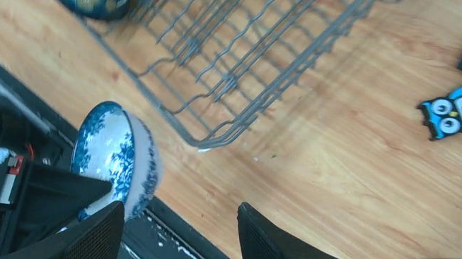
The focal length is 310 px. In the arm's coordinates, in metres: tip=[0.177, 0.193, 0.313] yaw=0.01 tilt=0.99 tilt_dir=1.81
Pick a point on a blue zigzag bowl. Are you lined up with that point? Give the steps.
Blue zigzag bowl: pixel (116, 154)
Spot straight below the gripper: (257, 197)
Gap right in the picture ≈ -0.125 m
Gap up in the picture ≈ 0.046 m
Picture right, in the arm's axes = (cos(yaw), sin(yaw)) = (cos(0.01), sin(0.01)) = (1.000, 0.010)
Picture up, in the arm's axes = (-sin(yaw), cos(yaw)) = (-0.010, 1.000)
Move = gap right × picture right + gap up × picture up = -0.125 × (1.000, 0.010) + 0.046 × (-0.010, 1.000) = (-0.125, 0.045) m
Target = tip + move = (0.177, 0.193) + (-0.125, 0.045) = (0.052, 0.238) m
Distance to move = √((-0.125)² + 0.045²) = 0.133 m
Lined up (within 0.02 m)? 0.133 ≥ 0.02, so no
